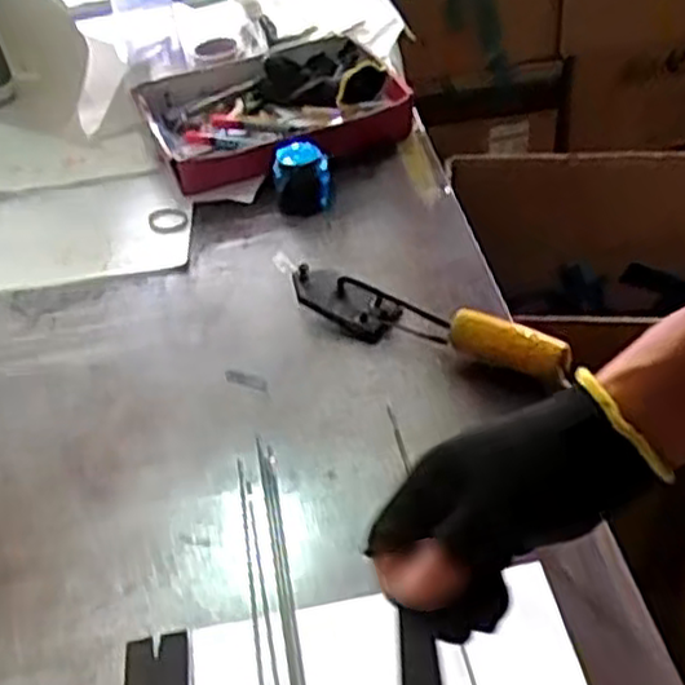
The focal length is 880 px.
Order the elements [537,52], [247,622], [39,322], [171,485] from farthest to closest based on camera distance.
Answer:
[537,52] > [39,322] > [171,485] > [247,622]

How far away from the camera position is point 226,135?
1.124m

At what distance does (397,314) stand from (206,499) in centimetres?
24.8

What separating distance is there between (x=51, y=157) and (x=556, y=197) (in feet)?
2.507

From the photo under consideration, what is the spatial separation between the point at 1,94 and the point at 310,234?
65.5 cm

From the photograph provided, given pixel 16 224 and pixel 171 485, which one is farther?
pixel 16 224

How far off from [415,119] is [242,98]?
9.71 inches

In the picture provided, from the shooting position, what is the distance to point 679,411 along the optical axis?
0.421 meters

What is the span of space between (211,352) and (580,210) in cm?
80.8

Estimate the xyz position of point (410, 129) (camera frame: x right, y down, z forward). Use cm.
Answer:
(8.4, -26.3, 108.9)

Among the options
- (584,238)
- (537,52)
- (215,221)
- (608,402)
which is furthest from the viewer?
(537,52)

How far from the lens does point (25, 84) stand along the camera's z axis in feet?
4.347

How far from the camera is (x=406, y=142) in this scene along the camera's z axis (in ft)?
3.512

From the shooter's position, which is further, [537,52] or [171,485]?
[537,52]

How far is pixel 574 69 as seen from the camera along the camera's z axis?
2.038m

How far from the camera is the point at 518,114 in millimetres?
2142

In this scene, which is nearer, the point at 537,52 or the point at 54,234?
the point at 54,234

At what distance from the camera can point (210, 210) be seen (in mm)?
1020

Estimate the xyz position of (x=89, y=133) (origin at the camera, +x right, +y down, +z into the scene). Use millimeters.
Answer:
(-343, -283, 1185)

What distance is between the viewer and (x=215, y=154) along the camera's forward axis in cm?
105.7

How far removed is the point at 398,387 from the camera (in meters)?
0.772

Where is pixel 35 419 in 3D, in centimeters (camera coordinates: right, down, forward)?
(-26.8, 6.7, 76.7)

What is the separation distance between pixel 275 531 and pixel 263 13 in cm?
93.8
